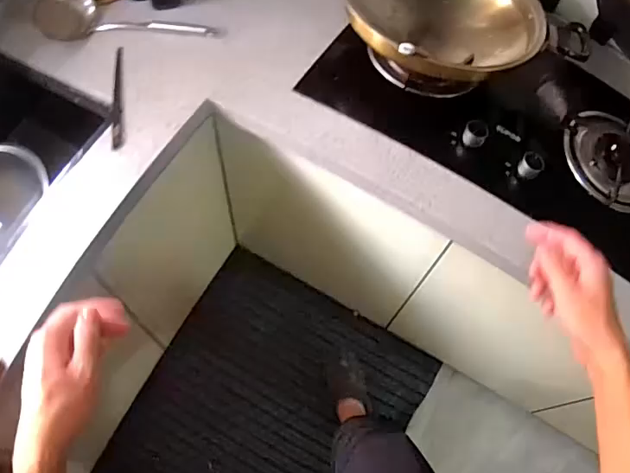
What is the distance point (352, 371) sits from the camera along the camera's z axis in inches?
56.04

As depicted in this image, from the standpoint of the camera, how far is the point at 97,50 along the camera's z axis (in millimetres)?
952

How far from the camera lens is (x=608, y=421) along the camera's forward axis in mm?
409

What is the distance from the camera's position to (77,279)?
0.800m

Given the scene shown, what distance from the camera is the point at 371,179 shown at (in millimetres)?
846

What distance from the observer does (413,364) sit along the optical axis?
4.883ft

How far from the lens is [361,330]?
4.890 ft

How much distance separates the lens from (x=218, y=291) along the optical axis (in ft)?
4.962

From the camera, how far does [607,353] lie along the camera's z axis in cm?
41.7
